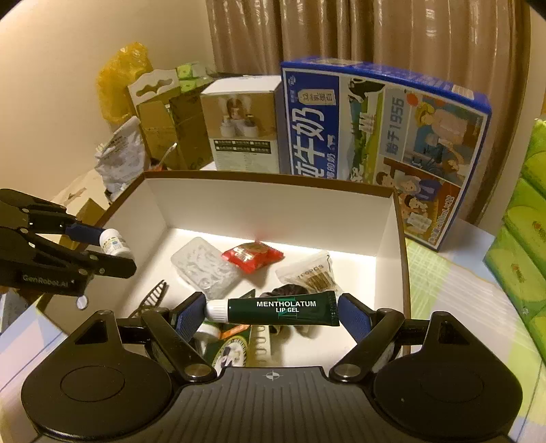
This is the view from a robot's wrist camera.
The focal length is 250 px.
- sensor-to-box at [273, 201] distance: 309 mm.
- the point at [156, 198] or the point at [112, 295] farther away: The point at [156, 198].
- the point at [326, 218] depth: 306 mm.
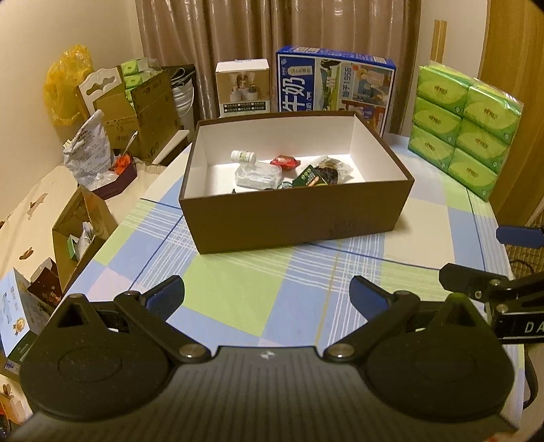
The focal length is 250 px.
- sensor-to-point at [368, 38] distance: 1067 mm.
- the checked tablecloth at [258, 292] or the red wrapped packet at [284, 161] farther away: The red wrapped packet.
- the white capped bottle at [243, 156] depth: 487 mm.
